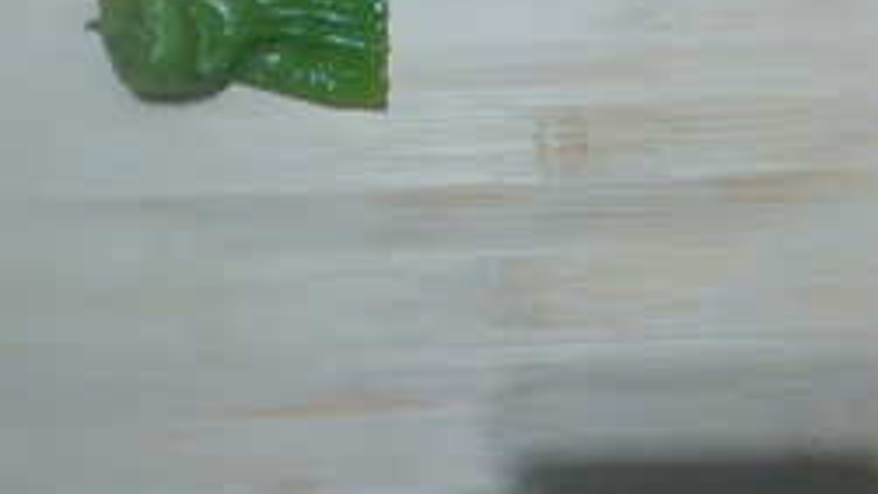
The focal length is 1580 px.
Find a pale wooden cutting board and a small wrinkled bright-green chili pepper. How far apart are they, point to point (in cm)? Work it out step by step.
Pale wooden cutting board: at (152, 362), depth ≈ 41.3 cm
Small wrinkled bright-green chili pepper: at (278, 29), depth ≈ 39.9 cm
Offset across the image ≈ 9.2 cm
Depth offset = 41.3 - 39.9 = 1.4 cm
Straight-line distance = √(offset across the image² + depth offset²) = √(9.2² + 1.4²) = 9.3 cm
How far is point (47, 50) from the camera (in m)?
0.409
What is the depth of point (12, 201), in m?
0.411
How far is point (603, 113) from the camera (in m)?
0.410
